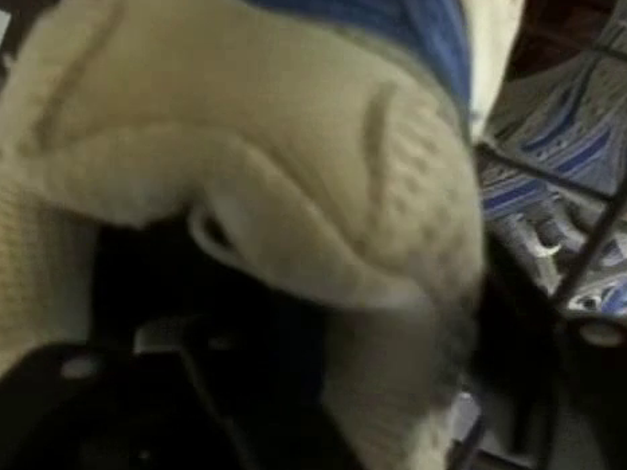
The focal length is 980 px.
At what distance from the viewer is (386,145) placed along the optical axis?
0.427 feet

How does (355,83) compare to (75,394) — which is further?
(355,83)

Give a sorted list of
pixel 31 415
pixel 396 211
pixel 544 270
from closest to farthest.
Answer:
1. pixel 31 415
2. pixel 396 211
3. pixel 544 270

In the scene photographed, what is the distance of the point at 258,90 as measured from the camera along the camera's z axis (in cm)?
12.8

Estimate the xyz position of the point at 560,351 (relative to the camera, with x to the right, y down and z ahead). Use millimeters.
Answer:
(31, 15, 134)

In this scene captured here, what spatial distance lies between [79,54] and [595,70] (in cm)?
21.2

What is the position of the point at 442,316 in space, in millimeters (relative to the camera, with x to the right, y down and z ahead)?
(17, 11, 137)

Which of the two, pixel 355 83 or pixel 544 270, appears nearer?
pixel 355 83

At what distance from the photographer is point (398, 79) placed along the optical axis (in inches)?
5.34

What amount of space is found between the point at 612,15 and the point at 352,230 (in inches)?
9.71

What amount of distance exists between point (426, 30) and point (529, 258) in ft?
0.688

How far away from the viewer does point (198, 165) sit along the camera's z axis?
0.125m

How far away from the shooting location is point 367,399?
0.457ft

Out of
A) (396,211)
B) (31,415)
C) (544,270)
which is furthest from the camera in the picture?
(544,270)

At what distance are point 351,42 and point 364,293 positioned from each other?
34 millimetres

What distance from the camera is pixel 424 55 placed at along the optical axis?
0.465 feet

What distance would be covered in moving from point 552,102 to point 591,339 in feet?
0.653

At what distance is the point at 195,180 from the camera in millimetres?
126

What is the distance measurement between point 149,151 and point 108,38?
1.8 centimetres

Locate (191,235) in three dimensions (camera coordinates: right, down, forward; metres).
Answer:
(-0.017, 0.000, 0.136)

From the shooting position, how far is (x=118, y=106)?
127 mm

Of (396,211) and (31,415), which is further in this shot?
(396,211)

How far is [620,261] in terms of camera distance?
323 mm
